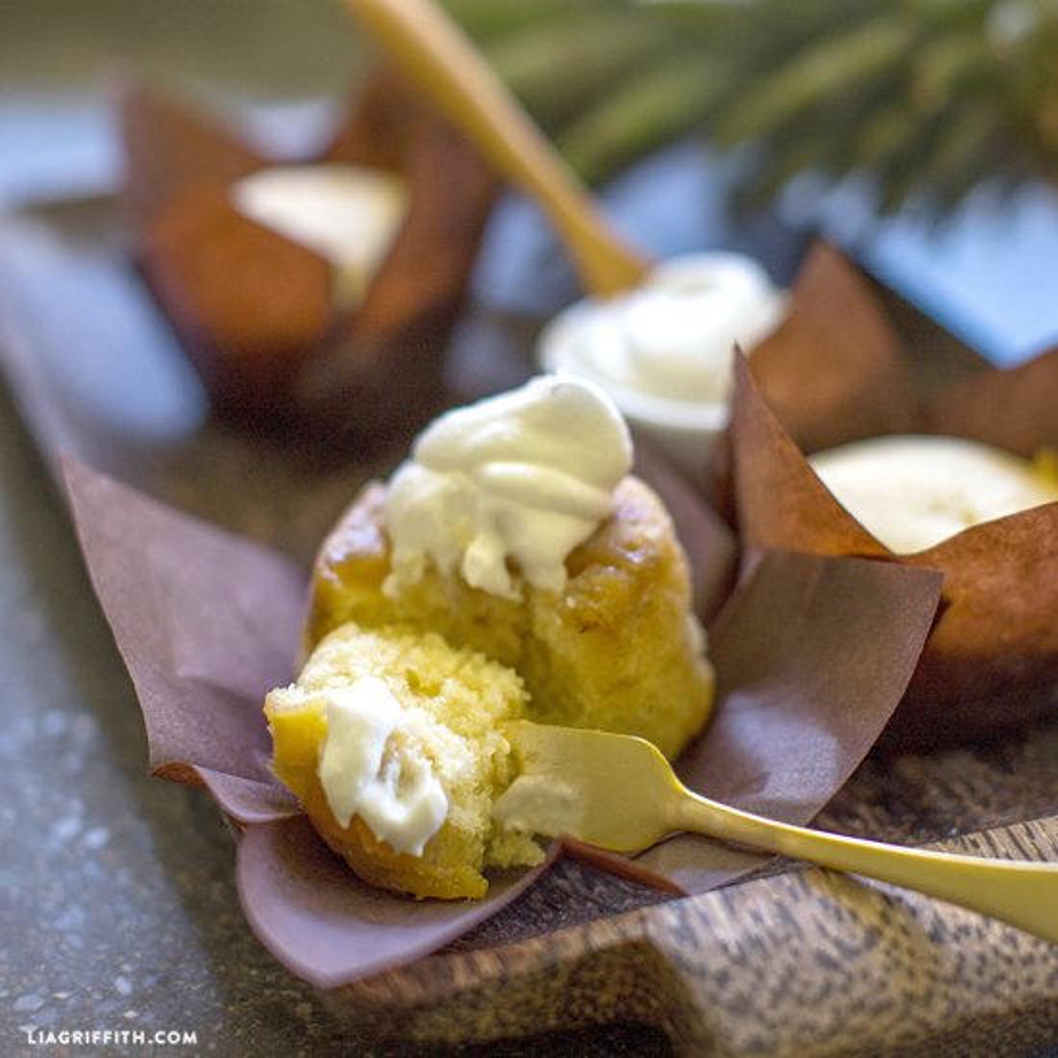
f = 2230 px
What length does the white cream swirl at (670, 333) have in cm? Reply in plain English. It comes to about 5.2 cm.
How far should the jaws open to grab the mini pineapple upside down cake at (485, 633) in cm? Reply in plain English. The mini pineapple upside down cake at (485, 633): about 6.5 cm.
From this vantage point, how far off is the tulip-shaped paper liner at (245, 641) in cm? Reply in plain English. The tulip-shaped paper liner at (245, 641) sits about 38.0 cm away.
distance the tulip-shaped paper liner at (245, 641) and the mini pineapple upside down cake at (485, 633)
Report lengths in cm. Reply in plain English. The distance is about 4.6 cm.
